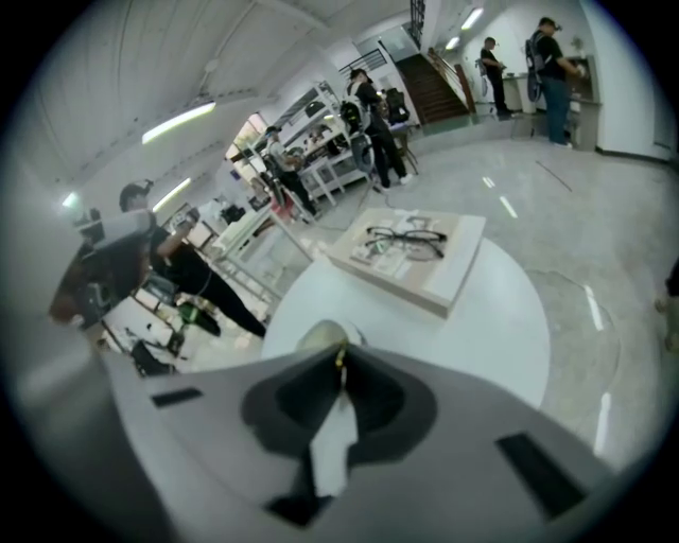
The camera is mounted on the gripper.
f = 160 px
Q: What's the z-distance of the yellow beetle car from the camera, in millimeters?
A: Not in frame.
Q: How far is it from the spot at (369, 272) over to the spot at (341, 414), in millimeters?
A: 225
